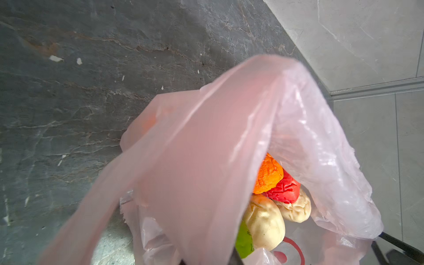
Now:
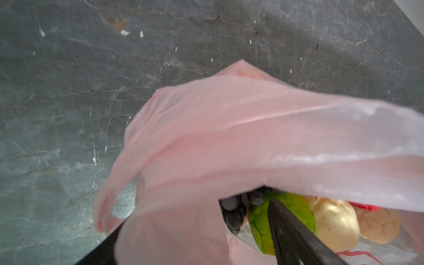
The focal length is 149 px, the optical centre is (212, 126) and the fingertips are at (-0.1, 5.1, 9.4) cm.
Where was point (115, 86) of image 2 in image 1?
[42, 121]
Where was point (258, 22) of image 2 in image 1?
[204, 55]
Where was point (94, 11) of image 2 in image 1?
[8, 31]
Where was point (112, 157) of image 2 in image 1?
[37, 209]
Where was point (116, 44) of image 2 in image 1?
[43, 71]
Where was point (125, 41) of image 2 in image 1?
[56, 68]
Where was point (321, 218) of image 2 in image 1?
[257, 226]
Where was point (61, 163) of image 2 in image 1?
out of view
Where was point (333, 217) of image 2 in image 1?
[265, 222]
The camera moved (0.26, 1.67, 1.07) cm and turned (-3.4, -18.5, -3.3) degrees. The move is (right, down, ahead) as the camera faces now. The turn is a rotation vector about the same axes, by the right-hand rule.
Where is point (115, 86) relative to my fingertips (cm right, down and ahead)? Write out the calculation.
In image 1: (42, 121)
Lens distortion: small, but non-square pixels can throw off triangulation
Depth: about 13.8 cm
Right of the camera: about -9.0 cm
Down from the camera: about -3.5 cm
From the fingertips = (right, down, depth) - fingertips = (-9.0, -3.5, 13.8) - (-0.1, 5.1, 9.4) = (-8.9, -8.6, 4.4) cm
Between the fingers? no
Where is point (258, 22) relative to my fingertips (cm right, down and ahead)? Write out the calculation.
In image 1: (204, 55)
Lens distortion: small, but non-square pixels can throw off triangulation
Depth: about 18.7 cm
Right of the camera: about 5.9 cm
Down from the camera: about -12.2 cm
From the fingertips = (right, down, depth) - fingertips = (5.9, -12.2, 18.7) - (-0.1, 5.1, 9.4) = (6.0, -17.3, 9.3) cm
Between the fingers? no
